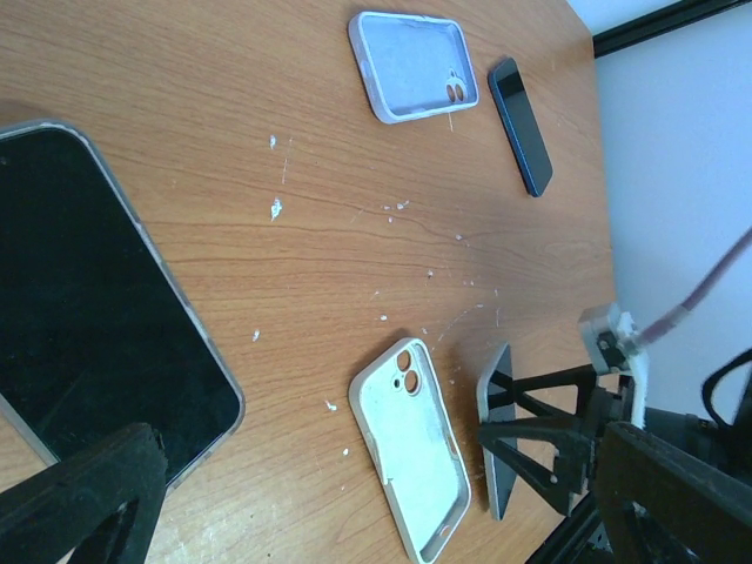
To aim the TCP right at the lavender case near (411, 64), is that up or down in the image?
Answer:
up
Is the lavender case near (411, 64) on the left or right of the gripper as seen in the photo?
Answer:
right
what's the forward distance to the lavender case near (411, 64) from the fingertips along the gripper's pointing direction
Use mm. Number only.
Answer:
330
